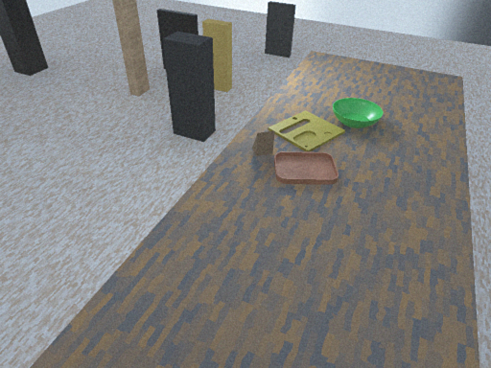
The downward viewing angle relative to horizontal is 40 degrees.
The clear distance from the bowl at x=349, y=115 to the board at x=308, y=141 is 20 mm.
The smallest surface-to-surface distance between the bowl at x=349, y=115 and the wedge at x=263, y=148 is 248 mm.
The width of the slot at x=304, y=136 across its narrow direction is 40 mm.
